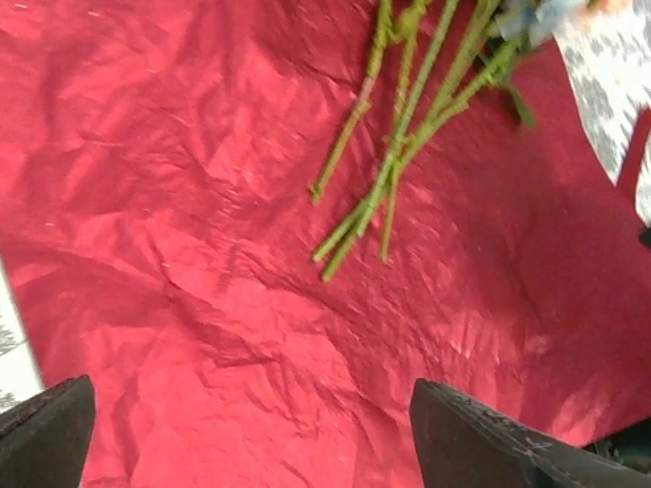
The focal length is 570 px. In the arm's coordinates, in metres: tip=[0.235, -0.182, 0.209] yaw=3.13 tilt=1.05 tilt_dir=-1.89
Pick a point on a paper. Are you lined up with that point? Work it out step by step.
Paper: pixel (228, 263)
Spot straight below the gripper: (95, 384)
Error right in the image: about 0.080 m
Error up in the image: about 0.077 m
Image right, in the arm's axes = (cos(yaw), sin(yaw)) = (cos(3.13), sin(3.13)) = (-1.000, 0.012)
Image up, in the arm's axes = (-sin(yaw), cos(yaw)) = (-0.012, -1.000)
Move = error right * image right + error up * image up = 0.080 * (-1.000, 0.012) + 0.077 * (-0.012, -1.000) = (-0.081, -0.076) m
Goal = tip + move = (0.235, -0.182) + (-0.081, -0.076) = (0.154, -0.258) m
Length of the move = sqrt((-0.081)^2 + (-0.076)^2) = 0.111 m
Lined up (within 0.02 m)? 0.111 >= 0.02, so no
